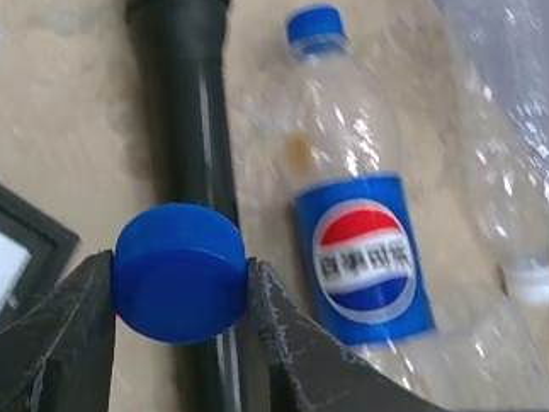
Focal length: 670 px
Query: A robot must reject the incorrect claim about distance to the camera. Which does it reject: the bottle seen at (x=515, y=174) is nearer or the blue cap seen at (x=179, y=254) is nearer?
1: the bottle is nearer
2: the blue cap is nearer
Result: 1
Query: Which of the blue cap seen at (x=179, y=254) or the bottle seen at (x=515, y=174) would need the larger backdrop to be photographed in full?
1: the bottle
2: the blue cap
Result: 1
Query: If a radar at the camera scanned the scene, which of the white cap seen at (x=531, y=285) or the blue cap seen at (x=179, y=254) would give the shorter echo delay?
1: the white cap
2: the blue cap
Result: 2
Query: If the blue cap seen at (x=179, y=254) tows the bottle seen at (x=515, y=174) behind it, which way is the pair heading in the image, right or left?
1: left
2: right
Result: 1
Query: Pushing the white cap seen at (x=531, y=285) over toward the blue cap seen at (x=179, y=254): right or left, camera view?
1: left
2: right
Result: 1
Query: Were the photo reflected across its horizontal midline, where would the white cap seen at (x=531, y=285) end up, right or left?
1: left
2: right
Result: 2
